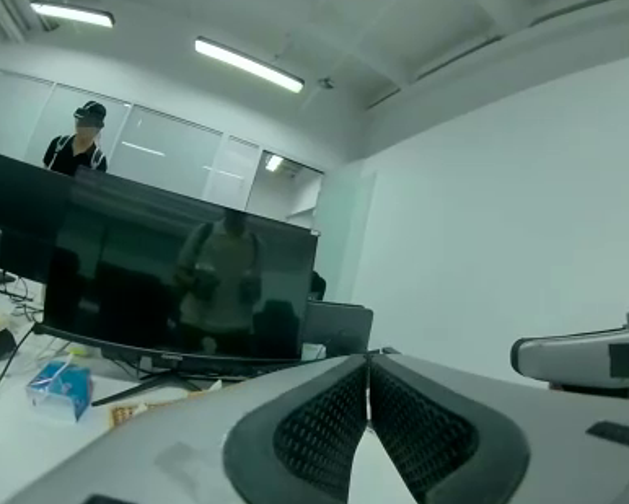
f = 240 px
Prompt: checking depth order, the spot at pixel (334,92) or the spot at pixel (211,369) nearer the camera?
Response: The spot at pixel (211,369).

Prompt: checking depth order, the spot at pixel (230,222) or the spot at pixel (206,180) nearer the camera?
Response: The spot at pixel (230,222).

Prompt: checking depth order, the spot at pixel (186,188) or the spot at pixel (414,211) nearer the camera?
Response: The spot at pixel (414,211).

